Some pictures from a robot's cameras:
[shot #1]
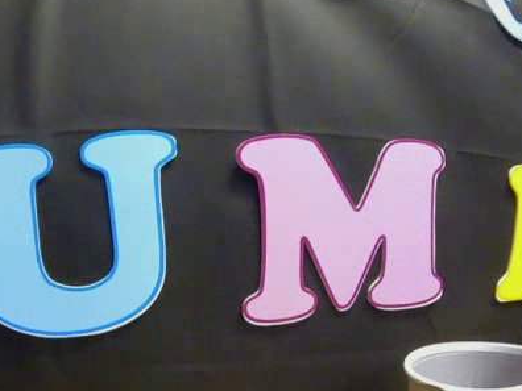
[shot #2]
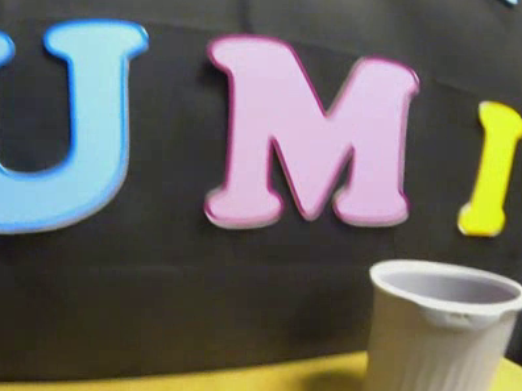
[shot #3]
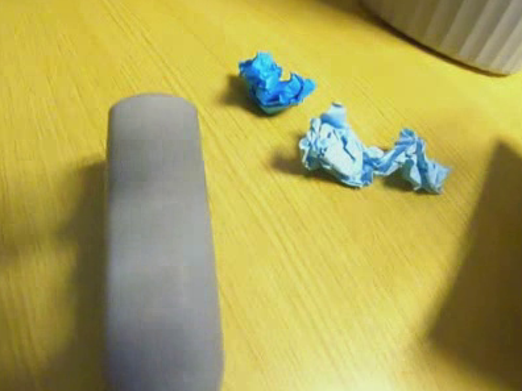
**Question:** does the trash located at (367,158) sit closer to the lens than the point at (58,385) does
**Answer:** No.

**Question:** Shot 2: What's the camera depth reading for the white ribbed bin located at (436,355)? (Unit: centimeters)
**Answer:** From the look of it, the white ribbed bin located at (436,355) is 43.1 centimeters from the camera.

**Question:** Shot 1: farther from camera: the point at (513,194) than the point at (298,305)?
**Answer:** Yes.

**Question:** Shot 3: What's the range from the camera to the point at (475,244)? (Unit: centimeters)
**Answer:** The point at (475,244) is at a depth of 21.6 centimeters.

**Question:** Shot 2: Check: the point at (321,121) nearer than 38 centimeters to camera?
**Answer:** No.

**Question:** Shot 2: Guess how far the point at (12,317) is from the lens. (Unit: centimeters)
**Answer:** The distance between the camera and the point at (12,317) comes out to 45.6 centimeters.

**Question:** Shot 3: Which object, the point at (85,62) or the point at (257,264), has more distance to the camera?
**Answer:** Depth comparison of the point at (85,62) and the point at (257,264): the farther is the point at (85,62).

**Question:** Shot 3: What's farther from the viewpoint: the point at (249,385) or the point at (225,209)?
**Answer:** Of the pair the point at (249,385) and the point at (225,209), the one farther out is the point at (225,209).

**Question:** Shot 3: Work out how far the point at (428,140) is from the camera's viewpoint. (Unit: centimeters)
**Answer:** The range from the camera to the point at (428,140) is 26.3 centimeters.

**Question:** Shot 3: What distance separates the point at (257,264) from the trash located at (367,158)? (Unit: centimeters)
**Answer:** The distance from the point at (257,264) to the trash located at (367,158) is 9.5 centimeters.

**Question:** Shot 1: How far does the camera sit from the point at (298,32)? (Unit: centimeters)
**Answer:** The camera is separated from the point at (298,32) by 59.7 centimeters.

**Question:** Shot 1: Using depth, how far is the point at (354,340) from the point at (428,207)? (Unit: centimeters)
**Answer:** The actual distance between the point at (354,340) and the point at (428,207) is close to 26.0 centimeters.

